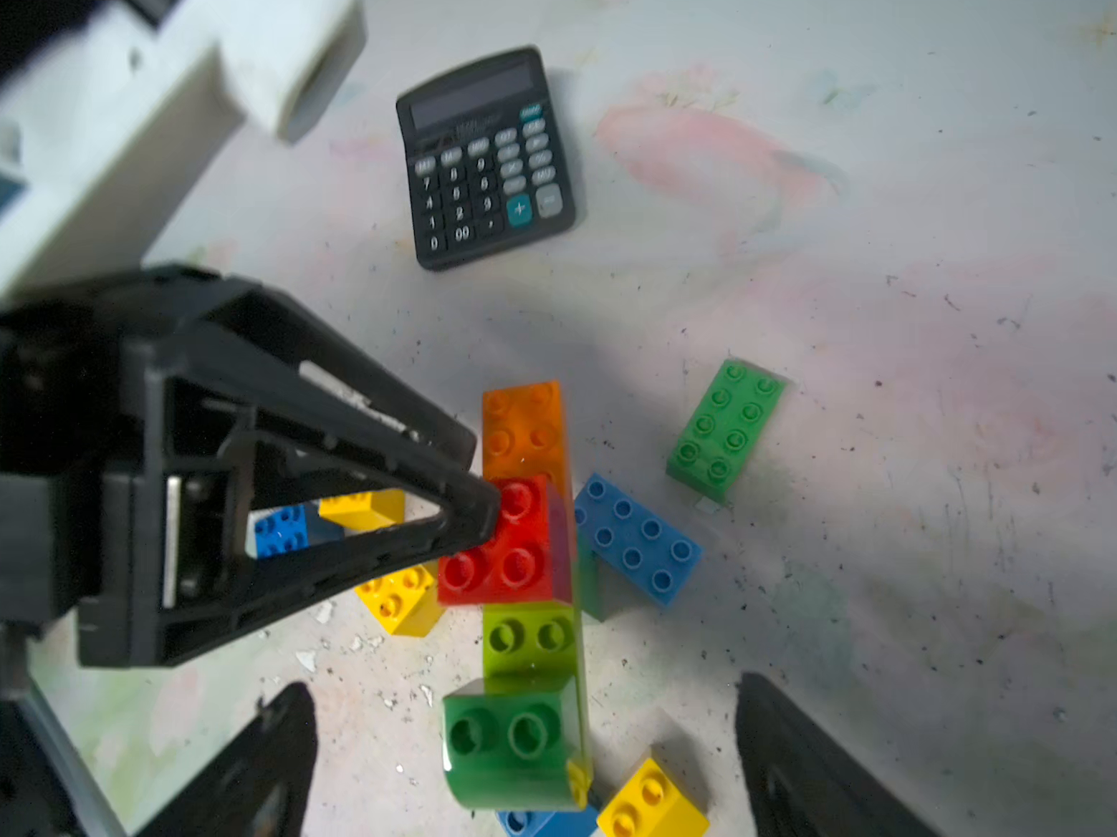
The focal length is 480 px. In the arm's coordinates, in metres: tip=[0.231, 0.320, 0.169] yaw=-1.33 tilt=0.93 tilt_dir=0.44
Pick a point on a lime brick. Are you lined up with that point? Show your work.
Lime brick: at (530, 636)
Spot straight below the gripper: (545, 693)
Offset right in the image ~ -0.011 m
Offset up in the image ~ 0.014 m
Image right, in the arm's axes = (cos(yaw), sin(yaw)) = (cos(-1.33), sin(-1.33)) = (0.238, -0.971)
Image up, in the arm's axes = (-sin(yaw), cos(yaw)) = (0.971, 0.238)
Move = offset right * image right + offset up * image up = -0.011 * (0.238, -0.971) + 0.014 * (0.971, 0.238) = (0.011, 0.014) m
Goal = tip + move = (0.231, 0.320) + (0.011, 0.014) = (0.242, 0.334) m
Distance to move = sqrt(0.011**2 + 0.014**2) = 0.018 m
Lined up (within 0.02 m)? 0.018 < 0.02, so yes
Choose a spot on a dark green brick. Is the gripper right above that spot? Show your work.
Dark green brick: at (510, 736)
Spot straight below the gripper: (545, 693)
Offset right in the image ~ -0.008 m
Offset up in the image ~ -0.008 m
Image right, in the arm's axes = (cos(yaw), sin(yaw)) = (cos(-1.33), sin(-1.33)) = (0.238, -0.971)
Image up, in the arm's axes = (-sin(yaw), cos(yaw)) = (0.971, 0.238)
Move = offset right * image right + offset up * image up = -0.008 * (0.238, -0.971) + (-0.008) * (0.971, 0.238) = (-0.010, 0.006) m
Goal = tip + move = (0.231, 0.320) + (-0.010, 0.006) = (0.221, 0.326) m
Distance to move = sqrt((-0.010)**2 + 0.006**2) = 0.012 m
Lined up (within 0.02 m)? 0.012 < 0.02, so yes
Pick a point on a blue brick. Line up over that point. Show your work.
Blue brick: at (636, 540)
Spot straight below the gripper: (545, 693)
Offset right in the image ~ 0.024 m
Offset up in the image ~ 0.059 m
Image right, in the arm's axes = (cos(yaw), sin(yaw)) = (cos(-1.33), sin(-1.33)) = (0.238, -0.971)
Image up, in the arm's axes = (-sin(yaw), cos(yaw)) = (0.971, 0.238)
Move = offset right * image right + offset up * image up = 0.024 * (0.238, -0.971) + 0.059 * (0.971, 0.238) = (0.063, -0.009) m
Goal = tip + move = (0.231, 0.320) + (0.063, -0.009) = (0.294, 0.311) m
Distance to move = sqrt(0.063**2 + (-0.009)**2) = 0.064 m
Lined up to begin with (within 0.02 m)? 0.064 >= 0.02, so no
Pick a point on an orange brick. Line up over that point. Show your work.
Orange brick: at (520, 428)
Spot straight below the gripper: (545, 693)
Offset right in the image ~ -0.011 m
Offset up in the image ~ 0.077 m
Image right, in the arm's axes = (cos(yaw), sin(yaw)) = (cos(-1.33), sin(-1.33)) = (0.238, -0.971)
Image up, in the arm's axes = (-sin(yaw), cos(yaw)) = (0.971, 0.238)
Move = offset right * image right + offset up * image up = -0.011 * (0.238, -0.971) + 0.077 * (0.971, 0.238) = (0.072, 0.029) m
Goal = tip + move = (0.231, 0.320) + (0.072, 0.029) = (0.303, 0.349) m
Distance to move = sqrt(0.072**2 + 0.029**2) = 0.078 m
Lined up to begin with (within 0.02 m)? 0.078 >= 0.02, so no
